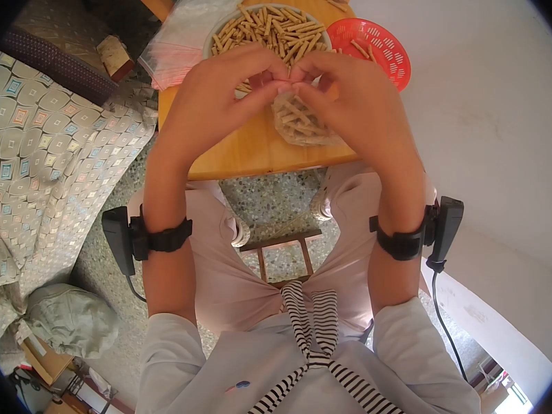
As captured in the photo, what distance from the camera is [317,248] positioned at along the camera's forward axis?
0.83 meters

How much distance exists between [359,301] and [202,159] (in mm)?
374

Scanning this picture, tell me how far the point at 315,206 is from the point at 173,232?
56.1 cm

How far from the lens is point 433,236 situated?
0.18m

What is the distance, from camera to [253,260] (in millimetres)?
834

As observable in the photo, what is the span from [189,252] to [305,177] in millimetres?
600

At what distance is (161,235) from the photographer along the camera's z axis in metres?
0.19

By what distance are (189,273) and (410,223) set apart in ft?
0.86

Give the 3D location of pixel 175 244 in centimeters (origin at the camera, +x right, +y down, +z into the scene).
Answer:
(-10.6, 3.9, 20.3)

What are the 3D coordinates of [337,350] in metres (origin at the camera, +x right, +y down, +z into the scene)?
(0.082, 0.192, 0.228)

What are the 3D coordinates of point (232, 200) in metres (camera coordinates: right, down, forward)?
(-0.165, -0.024, 0.800)

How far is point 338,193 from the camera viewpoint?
374 millimetres

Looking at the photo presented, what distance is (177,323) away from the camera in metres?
0.21

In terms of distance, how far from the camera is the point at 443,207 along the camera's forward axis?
0.17 m

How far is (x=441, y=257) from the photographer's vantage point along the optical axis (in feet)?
0.59

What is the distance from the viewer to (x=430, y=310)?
3.098ft
